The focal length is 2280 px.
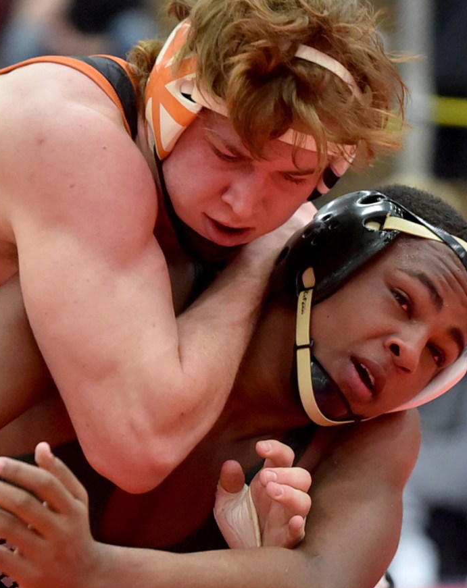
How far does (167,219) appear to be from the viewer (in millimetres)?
5063

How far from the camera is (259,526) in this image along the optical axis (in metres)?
4.69

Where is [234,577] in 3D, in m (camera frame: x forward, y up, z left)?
(4.27, -0.53, 0.00)

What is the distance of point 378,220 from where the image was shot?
519 cm

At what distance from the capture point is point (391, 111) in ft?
16.8

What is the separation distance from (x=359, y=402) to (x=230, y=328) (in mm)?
328

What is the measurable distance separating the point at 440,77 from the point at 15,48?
285 centimetres

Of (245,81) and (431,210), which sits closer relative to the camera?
(245,81)

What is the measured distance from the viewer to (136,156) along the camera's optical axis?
4544 mm

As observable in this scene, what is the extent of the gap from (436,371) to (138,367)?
107 cm

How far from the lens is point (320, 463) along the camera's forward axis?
17.3ft

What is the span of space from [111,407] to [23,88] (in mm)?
720

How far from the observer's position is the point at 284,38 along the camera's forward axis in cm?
461

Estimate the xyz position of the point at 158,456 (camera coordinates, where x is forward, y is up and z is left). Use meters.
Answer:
(4.37, -0.31, 0.14)

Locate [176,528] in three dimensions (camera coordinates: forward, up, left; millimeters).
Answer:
(5069, -522, 126)

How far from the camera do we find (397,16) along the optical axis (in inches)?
508

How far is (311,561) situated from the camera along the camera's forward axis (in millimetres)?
4543

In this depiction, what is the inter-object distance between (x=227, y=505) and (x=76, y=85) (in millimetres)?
934

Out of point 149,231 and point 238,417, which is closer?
point 149,231

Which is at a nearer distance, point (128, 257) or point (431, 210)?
point (128, 257)

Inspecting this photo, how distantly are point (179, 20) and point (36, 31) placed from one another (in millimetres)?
5776
